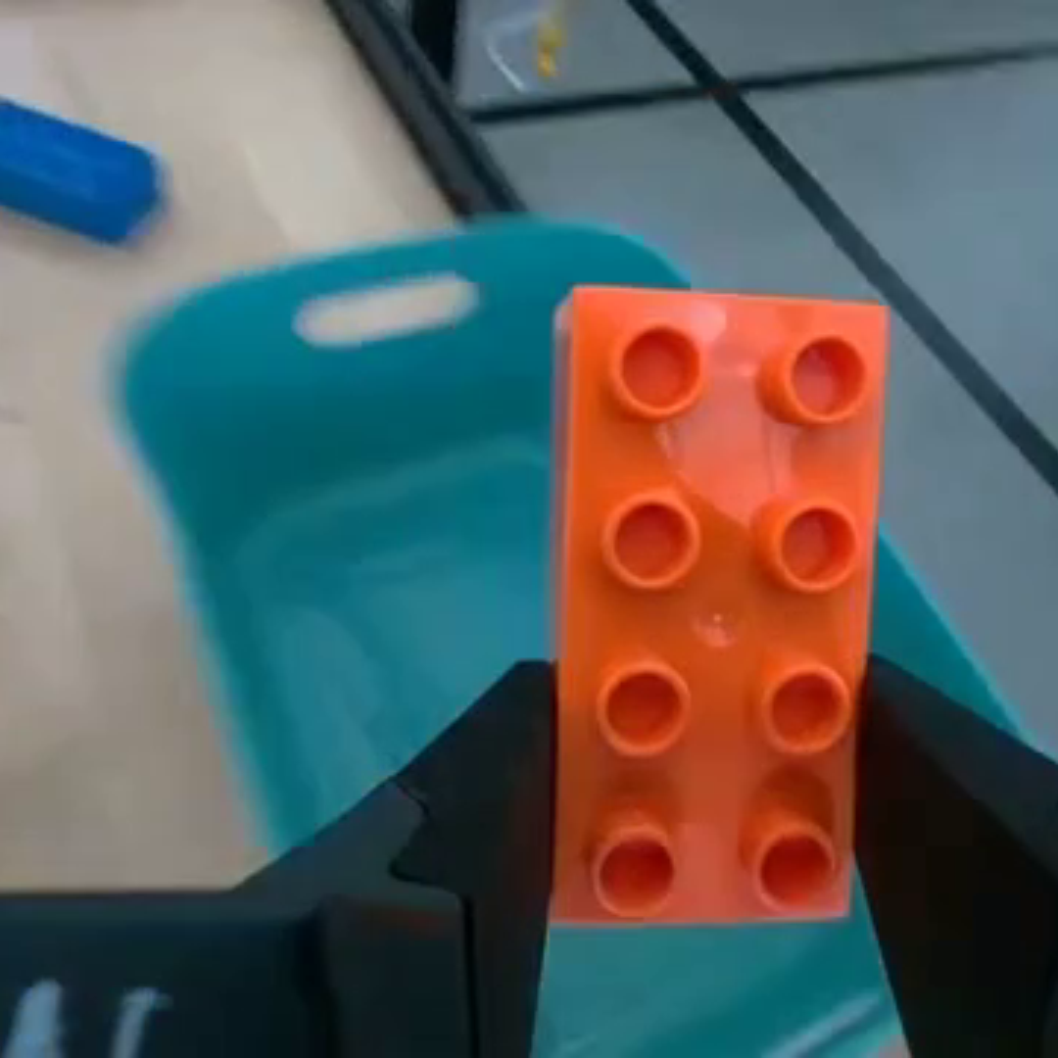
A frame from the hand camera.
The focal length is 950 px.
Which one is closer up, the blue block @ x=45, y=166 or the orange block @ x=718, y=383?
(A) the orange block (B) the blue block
(A) the orange block
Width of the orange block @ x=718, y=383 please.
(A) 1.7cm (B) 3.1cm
(B) 3.1cm
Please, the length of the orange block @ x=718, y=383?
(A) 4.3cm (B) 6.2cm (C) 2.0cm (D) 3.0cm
(B) 6.2cm
